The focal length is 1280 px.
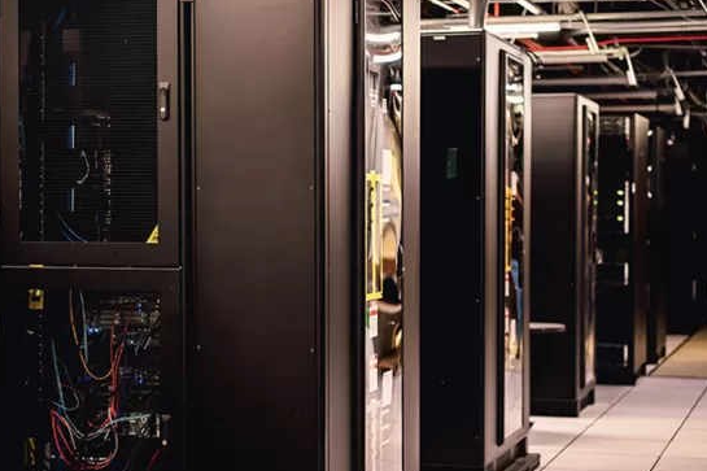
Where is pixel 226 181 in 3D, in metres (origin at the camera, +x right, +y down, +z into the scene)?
(-0.43, -0.18, 4.33)

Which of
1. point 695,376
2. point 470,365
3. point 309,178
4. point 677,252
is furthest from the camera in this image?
point 677,252

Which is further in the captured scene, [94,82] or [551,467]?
[551,467]

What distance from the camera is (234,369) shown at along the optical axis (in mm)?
4335

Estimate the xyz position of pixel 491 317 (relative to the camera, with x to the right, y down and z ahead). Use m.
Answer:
(0.72, 0.43, 6.74)

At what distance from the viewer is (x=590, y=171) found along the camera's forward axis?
1007 cm

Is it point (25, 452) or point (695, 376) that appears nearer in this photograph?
point (25, 452)

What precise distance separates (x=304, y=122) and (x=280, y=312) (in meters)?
0.63

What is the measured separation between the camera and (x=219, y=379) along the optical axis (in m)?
4.35

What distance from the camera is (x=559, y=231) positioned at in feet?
31.2

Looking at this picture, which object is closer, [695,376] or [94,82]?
[94,82]

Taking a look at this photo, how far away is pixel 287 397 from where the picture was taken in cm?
429

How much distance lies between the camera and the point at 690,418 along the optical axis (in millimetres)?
9619

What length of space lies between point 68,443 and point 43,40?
1416mm

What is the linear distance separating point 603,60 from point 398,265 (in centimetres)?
765

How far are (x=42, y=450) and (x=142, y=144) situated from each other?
1.15 meters

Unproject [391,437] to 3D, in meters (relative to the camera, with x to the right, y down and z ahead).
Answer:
(0.15, 0.78, 4.96)

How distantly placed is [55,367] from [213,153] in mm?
969

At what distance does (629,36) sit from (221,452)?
27.9 feet

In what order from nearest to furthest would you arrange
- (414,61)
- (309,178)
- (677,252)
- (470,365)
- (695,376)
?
(309,178) < (414,61) < (470,365) < (695,376) < (677,252)

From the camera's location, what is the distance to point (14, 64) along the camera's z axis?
14.7 feet

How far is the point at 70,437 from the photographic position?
179 inches

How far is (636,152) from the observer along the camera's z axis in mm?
11449
